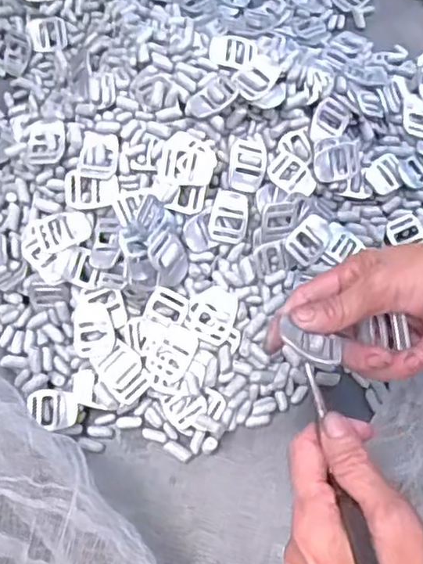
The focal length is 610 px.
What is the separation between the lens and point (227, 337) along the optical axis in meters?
0.458

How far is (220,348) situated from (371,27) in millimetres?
344

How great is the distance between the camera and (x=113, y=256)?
447 mm

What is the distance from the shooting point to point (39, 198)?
466 mm

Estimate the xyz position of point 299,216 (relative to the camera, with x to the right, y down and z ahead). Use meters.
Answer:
(0.070, -0.052, 0.478)

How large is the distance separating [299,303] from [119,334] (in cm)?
16.4

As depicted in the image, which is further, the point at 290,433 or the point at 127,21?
the point at 127,21

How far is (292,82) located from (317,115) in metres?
0.032

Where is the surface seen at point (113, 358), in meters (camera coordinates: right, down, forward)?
(-0.072, 0.057, 0.458)

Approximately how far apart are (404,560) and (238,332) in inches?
8.82

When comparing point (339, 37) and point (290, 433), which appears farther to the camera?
point (339, 37)

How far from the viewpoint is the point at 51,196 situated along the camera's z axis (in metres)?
0.468

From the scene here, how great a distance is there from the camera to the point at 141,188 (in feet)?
1.497

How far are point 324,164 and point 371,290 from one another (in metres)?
0.173

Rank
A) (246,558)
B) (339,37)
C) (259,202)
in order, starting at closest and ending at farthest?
(246,558), (259,202), (339,37)

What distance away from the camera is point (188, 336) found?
1.487 ft

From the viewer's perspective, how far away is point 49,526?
0.367 metres

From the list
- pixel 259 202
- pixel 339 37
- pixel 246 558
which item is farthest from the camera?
pixel 339 37

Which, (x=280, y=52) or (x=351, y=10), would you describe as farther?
(x=351, y=10)

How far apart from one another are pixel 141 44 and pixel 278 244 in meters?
0.191

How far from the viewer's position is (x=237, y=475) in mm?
445

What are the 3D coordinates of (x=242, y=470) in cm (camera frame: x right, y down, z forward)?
(2.3, 13.5, 44.6)

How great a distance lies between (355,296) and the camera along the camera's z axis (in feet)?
1.121
